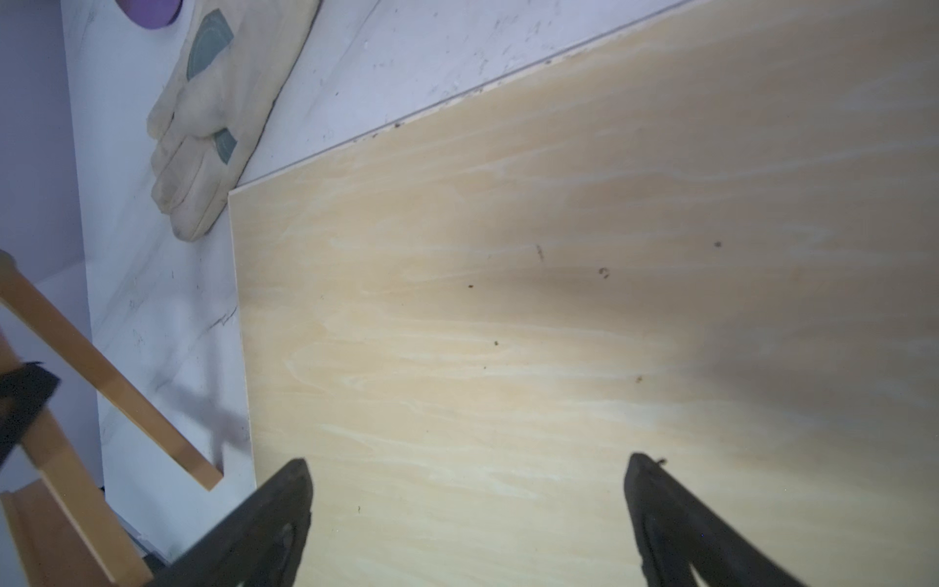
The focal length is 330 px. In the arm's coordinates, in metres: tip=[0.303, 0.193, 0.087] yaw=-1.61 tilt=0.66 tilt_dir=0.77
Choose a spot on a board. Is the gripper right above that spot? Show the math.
Board: pixel (621, 258)
Where the gripper would land: (539, 397)
Error right in the picture ~ 0.035 m
Error up in the picture ~ 0.061 m
Picture right, in the arm's axes = (cos(yaw), sin(yaw)) = (cos(-1.61), sin(-1.61)) = (-0.039, -0.999)
Picture up, in the arm's axes = (-sin(yaw), cos(yaw)) = (0.999, -0.039)
Move = error right * picture right + error up * picture up = 0.035 * (-0.039, -0.999) + 0.061 * (0.999, -0.039) = (0.060, -0.037) m
New position = tip + move = (0.303, 0.193) + (0.060, -0.037) = (0.363, 0.156) m
Length of the move = sqrt(0.060**2 + (-0.037)**2) = 0.070 m
Lined up (within 0.02 m)? 0.070 >= 0.02, so no
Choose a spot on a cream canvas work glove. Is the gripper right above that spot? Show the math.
Cream canvas work glove: pixel (246, 37)
Where the gripper would land: (539, 397)
Error right in the picture ~ -0.205 m
Error up in the picture ~ 0.211 m
Picture right, in the arm's axes = (cos(yaw), sin(yaw)) = (cos(-1.61), sin(-1.61)) = (-0.039, -0.999)
Picture up, in the arm's axes = (-sin(yaw), cos(yaw)) = (0.999, -0.039)
Move = error right * picture right + error up * picture up = -0.205 * (-0.039, -0.999) + 0.211 * (0.999, -0.039) = (0.219, 0.197) m
New position = tip + move = (0.303, 0.193) + (0.219, 0.197) = (0.522, 0.390) m
Length of the move = sqrt(0.219**2 + 0.197**2) = 0.295 m
Lined up (within 0.02 m)? 0.295 >= 0.02, so no
